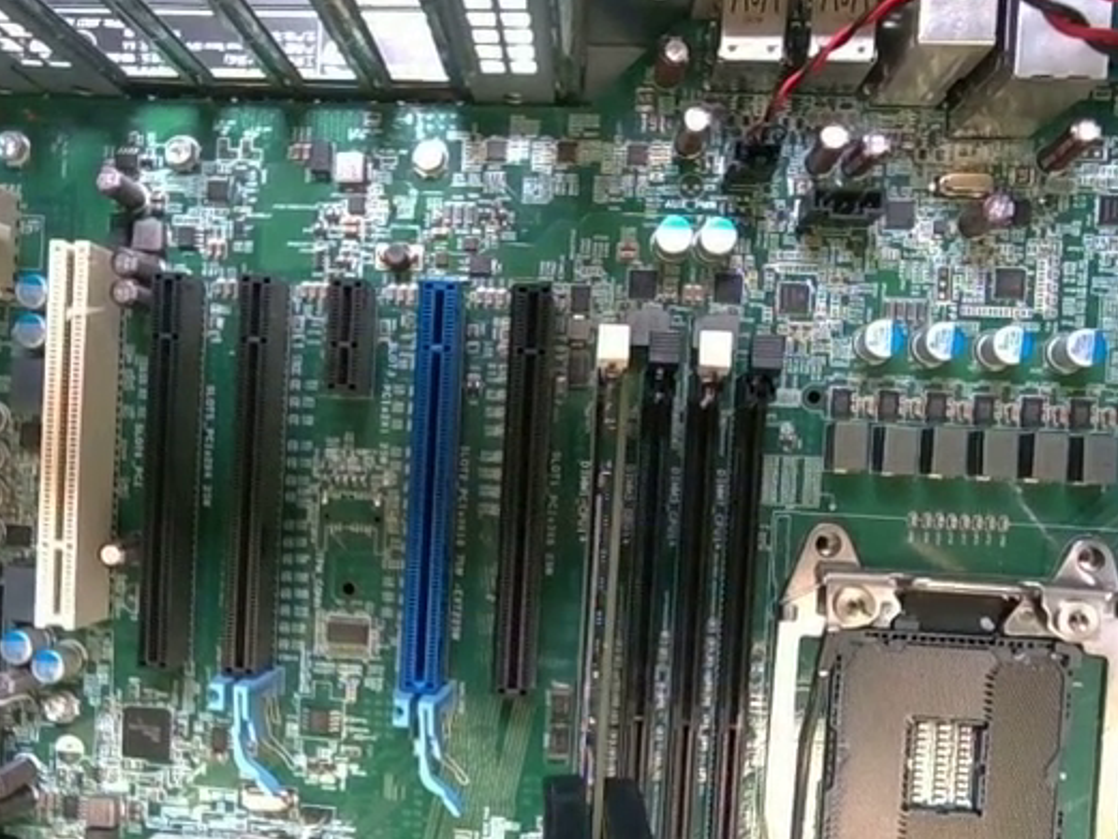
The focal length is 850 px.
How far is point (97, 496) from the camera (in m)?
0.192
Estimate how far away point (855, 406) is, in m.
0.186
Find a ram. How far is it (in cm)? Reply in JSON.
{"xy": [601, 582], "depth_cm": 19.0}
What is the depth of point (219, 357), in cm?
19.7
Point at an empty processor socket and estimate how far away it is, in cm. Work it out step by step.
Location: (958, 734)
Endpoints: (826, 757), (1051, 773)
Size in pixels = sqrt((1051 - 826)^2 + (773 - 757)^2) = 226 px
True size: about 4.9 cm
Distance = focal length * true size / size in pixels = 850 * 4.9 / 226 = 18.4 cm
